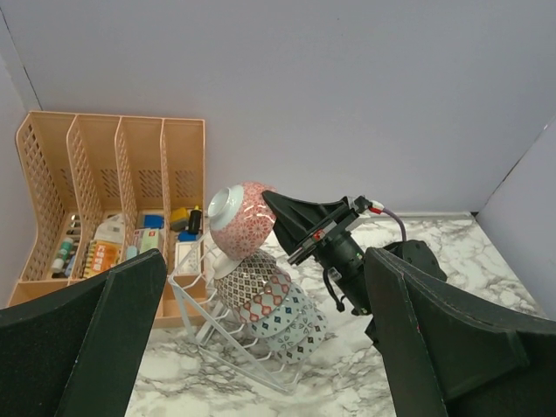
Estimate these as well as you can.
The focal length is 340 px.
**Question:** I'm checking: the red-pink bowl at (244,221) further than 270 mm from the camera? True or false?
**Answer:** True.

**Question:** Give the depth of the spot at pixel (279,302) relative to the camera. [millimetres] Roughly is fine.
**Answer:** 539

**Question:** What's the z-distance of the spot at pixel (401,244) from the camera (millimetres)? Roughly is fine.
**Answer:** 386

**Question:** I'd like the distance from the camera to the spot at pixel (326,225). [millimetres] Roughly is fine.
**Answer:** 434

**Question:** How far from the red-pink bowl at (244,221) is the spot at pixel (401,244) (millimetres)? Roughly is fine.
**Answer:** 189

